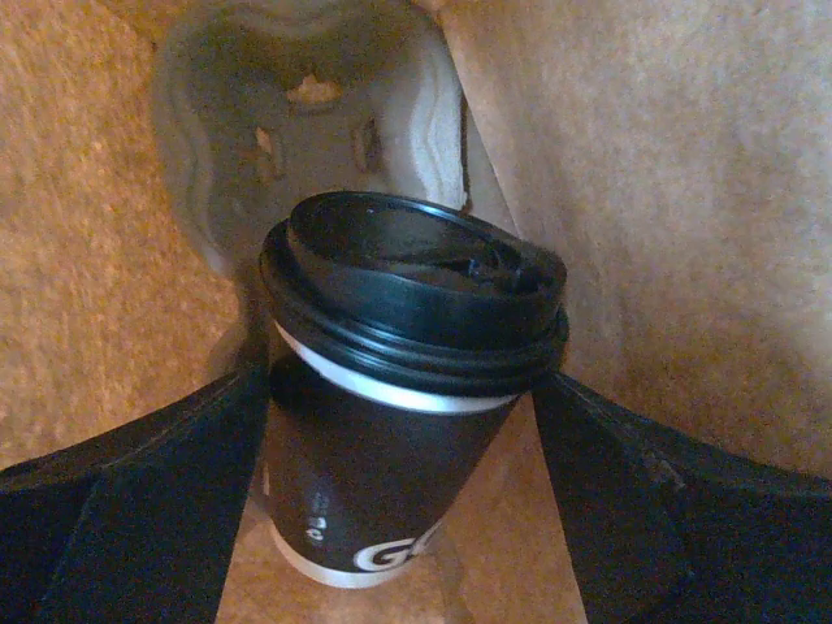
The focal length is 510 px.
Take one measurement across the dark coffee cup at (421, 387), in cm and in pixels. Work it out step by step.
Physical span ≈ 6.8 cm
Endpoints: (271, 392), (533, 384)
Span in the image = sqrt((533 - 271)^2 + (392 - 384)^2) = 262 px
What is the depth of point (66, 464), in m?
0.076
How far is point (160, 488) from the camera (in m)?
0.086
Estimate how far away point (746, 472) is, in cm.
7.4
